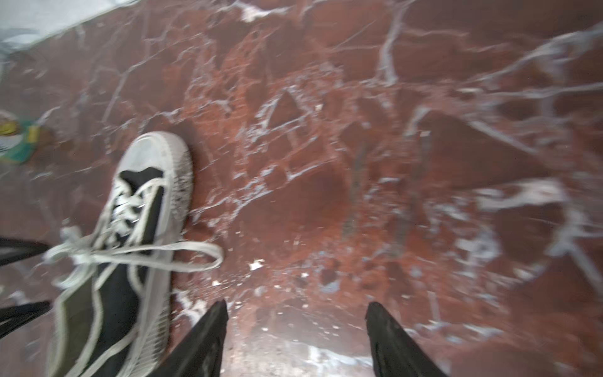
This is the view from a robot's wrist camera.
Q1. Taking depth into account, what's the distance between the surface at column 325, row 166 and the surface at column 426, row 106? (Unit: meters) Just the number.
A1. 0.103

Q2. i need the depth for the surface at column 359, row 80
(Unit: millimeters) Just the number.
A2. 215

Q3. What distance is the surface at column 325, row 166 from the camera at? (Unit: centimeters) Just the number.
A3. 21.0

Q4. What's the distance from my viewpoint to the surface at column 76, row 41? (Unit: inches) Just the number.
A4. 16.2

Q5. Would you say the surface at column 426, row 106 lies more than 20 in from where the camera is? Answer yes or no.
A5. no

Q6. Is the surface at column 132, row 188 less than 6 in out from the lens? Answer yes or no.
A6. no

